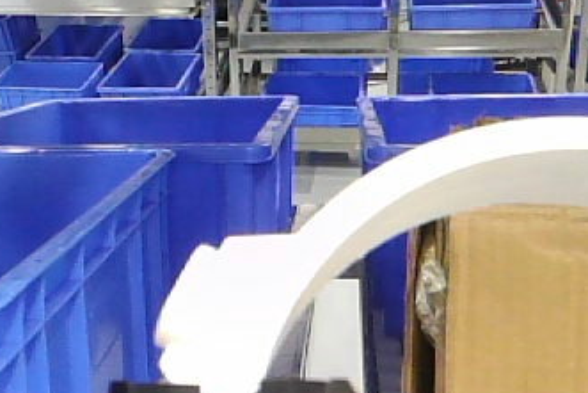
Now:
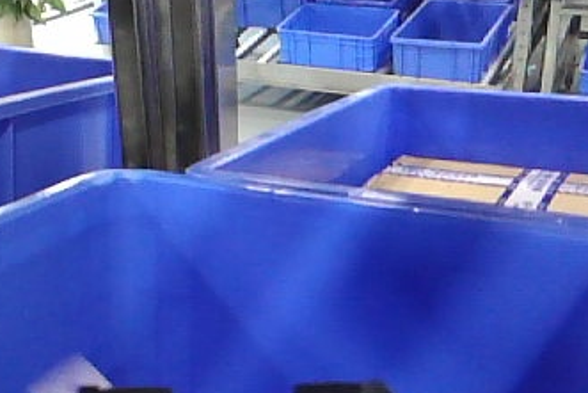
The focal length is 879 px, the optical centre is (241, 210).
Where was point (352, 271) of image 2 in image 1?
[4, 198]
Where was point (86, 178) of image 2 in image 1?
out of view
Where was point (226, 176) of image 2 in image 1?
out of view
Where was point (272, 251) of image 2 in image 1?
out of view
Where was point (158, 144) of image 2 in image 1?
out of view
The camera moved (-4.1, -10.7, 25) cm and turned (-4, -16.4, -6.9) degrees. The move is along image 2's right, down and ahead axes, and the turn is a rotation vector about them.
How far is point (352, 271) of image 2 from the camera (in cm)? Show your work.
Same point in image 1: (4, 198)
Lens distortion: small
Corrected for the turn = (4, 198) rotated by (4, 16.4, 6.9) degrees = (267, 125)
Parallax in y = 125 - 271 = -146 px
Pixels from centre = 125 - 210 = -85 px
Depth = (focal length * move down - pixels from centre * move ahead) / parallax = (879 * (-10.7) - (-85) * 25) / (-146) = (-9405.3 - (-2125)) / (-146) = -7280.3 / (-146) = 49.9 cm
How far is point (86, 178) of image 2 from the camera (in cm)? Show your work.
Same point in image 1: out of view, so can't triangulate
Depth: about 52.7 cm
